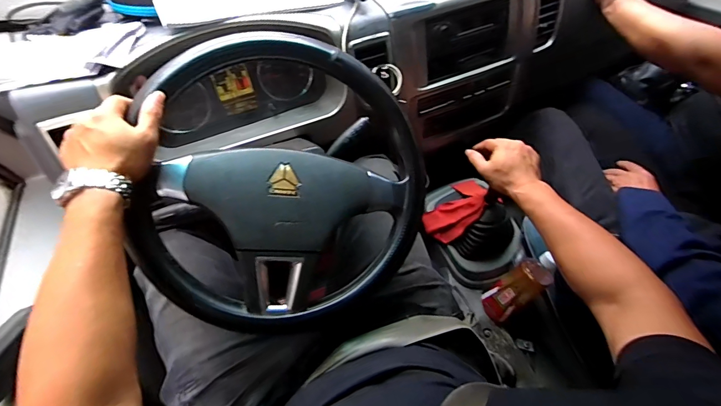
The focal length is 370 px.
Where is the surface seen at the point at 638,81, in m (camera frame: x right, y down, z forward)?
(0.689, -0.302, 0.908)

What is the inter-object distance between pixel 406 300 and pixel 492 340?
304 mm

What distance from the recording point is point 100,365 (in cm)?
31.8

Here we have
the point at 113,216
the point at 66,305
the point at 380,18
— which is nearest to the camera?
the point at 66,305

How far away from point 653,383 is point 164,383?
24.55 inches

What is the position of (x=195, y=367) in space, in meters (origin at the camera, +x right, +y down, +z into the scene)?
(-0.247, 0.246, 0.548)

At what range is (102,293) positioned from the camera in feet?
1.151

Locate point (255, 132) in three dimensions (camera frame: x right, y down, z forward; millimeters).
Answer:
(-197, -132, 690)

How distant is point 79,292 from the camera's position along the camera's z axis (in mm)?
338

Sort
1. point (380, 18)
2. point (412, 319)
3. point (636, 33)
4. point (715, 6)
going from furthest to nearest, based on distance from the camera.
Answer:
point (715, 6) > point (636, 33) > point (380, 18) > point (412, 319)

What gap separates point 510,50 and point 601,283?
1.664 feet

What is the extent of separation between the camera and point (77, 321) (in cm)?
32.5

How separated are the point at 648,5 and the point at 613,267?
0.598 meters

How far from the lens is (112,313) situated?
1.151ft

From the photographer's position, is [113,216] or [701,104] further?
[701,104]

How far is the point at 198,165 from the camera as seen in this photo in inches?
18.64

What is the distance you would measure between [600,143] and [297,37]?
0.755m

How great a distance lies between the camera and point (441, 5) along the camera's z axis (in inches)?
25.16

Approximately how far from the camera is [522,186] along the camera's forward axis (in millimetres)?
615

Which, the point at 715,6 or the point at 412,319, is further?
the point at 715,6

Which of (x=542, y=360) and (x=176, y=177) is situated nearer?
(x=176, y=177)

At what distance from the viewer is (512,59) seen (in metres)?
0.774

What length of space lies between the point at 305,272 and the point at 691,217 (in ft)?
2.383
